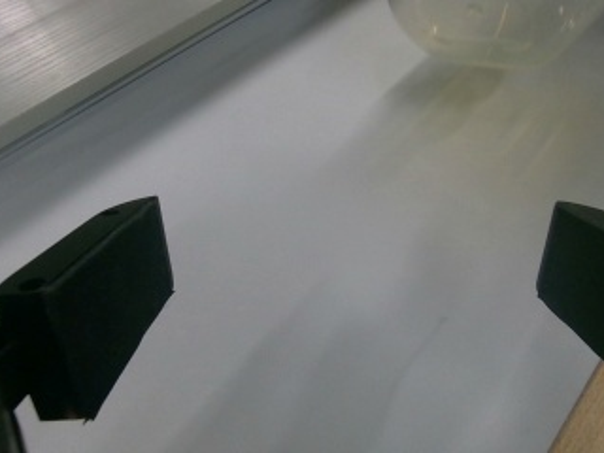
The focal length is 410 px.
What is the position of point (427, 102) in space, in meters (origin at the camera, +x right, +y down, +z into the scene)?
(0.061, -0.060, 0.196)

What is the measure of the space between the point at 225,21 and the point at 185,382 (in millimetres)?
198

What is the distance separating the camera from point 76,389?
7.1 centimetres

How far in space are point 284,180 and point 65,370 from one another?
0.120m

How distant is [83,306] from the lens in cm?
7.3

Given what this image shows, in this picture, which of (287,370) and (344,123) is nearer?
(287,370)

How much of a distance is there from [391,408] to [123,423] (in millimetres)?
82

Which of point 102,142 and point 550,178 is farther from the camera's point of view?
point 102,142

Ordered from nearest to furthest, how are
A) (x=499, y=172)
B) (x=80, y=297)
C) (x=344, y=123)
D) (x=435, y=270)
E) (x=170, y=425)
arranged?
1. (x=80, y=297)
2. (x=170, y=425)
3. (x=435, y=270)
4. (x=499, y=172)
5. (x=344, y=123)

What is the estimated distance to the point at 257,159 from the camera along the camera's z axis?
0.604 ft

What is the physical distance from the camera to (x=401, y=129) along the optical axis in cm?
18.7

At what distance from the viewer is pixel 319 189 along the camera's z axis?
17.2cm

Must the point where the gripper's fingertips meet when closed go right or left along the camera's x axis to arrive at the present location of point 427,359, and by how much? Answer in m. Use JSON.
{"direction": "right", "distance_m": 0.024}

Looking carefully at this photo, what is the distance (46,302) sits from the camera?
65 mm

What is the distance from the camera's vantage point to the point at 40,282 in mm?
69

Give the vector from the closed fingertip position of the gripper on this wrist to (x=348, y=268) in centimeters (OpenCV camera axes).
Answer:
(0.1, 1.4, 4.0)

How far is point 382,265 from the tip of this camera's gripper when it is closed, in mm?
44

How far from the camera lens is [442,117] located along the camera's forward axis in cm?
18.9

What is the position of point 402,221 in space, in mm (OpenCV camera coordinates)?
(40, -2, 160)

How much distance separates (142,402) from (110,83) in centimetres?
15.6

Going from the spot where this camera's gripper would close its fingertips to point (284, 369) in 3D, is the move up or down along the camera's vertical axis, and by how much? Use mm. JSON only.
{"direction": "down", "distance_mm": 44}

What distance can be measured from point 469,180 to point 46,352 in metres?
0.155

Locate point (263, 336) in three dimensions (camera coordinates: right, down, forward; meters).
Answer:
(-0.013, 0.037, 0.139)

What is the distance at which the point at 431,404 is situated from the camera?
0.123m

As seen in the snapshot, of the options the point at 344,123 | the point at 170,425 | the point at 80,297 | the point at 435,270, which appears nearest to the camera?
the point at 80,297

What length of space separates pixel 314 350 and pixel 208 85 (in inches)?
5.81

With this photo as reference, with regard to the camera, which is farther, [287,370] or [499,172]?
[499,172]
